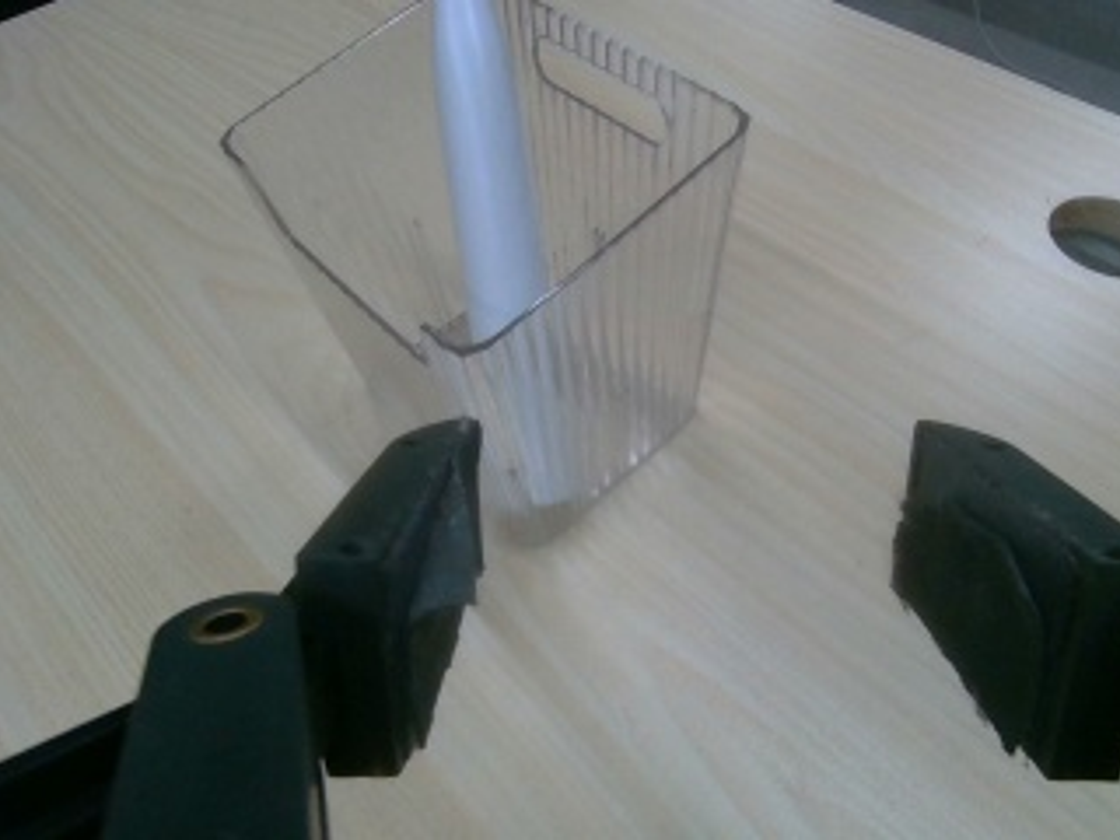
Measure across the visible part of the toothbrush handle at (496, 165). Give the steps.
Actual size ≈ 2.2 cm
Edge pixels: (450, 172), (526, 162)
Size in the image = √((526 − 450)² + (172 − 162)²) = 77 px
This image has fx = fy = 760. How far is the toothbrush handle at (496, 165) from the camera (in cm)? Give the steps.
Depth = focal length × actual size ÷ size in the image = 760 × 2.2 ÷ 77 = 21.7 cm
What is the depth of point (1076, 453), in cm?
25.7
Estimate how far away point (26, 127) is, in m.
0.376
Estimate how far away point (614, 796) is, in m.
0.204
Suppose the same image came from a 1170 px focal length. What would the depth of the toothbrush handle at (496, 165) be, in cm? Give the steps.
Depth = focal length × actual size ÷ size in the image = 1170 × 2.2 ÷ 77 = 33.4 cm
